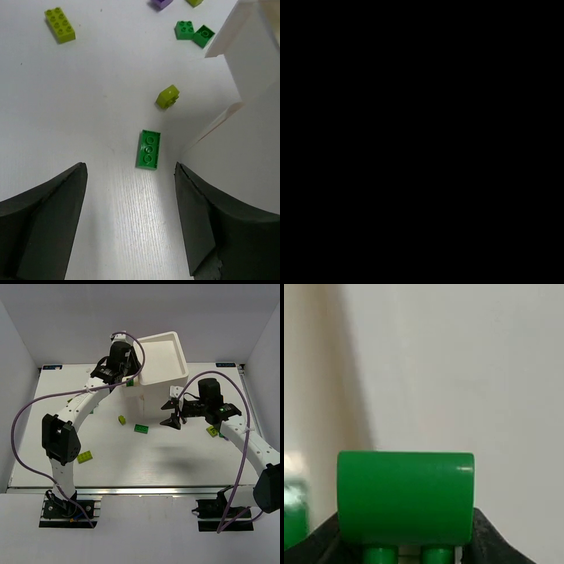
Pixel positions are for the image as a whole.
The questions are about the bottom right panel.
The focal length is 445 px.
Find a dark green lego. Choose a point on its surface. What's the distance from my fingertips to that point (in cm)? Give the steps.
Where the fingertips would meet: at (411, 517), depth ≈ 14.9 cm
Dark green lego: at (405, 508), depth ≈ 10.4 cm
Forward = object depth - fingertip depth = 10.4 - 14.9 = -4.5 cm
Right of the fingertips ≈ 0.0 cm
Down from the fingertips ≈ -0.7 cm
Straight-line distance = √(forward² + right² + down²) = √((-4.5)² + 0.0² + (-0.7)²) = 4.6 cm
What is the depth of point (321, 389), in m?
0.228
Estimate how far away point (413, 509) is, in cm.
10.5
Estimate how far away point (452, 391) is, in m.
0.173
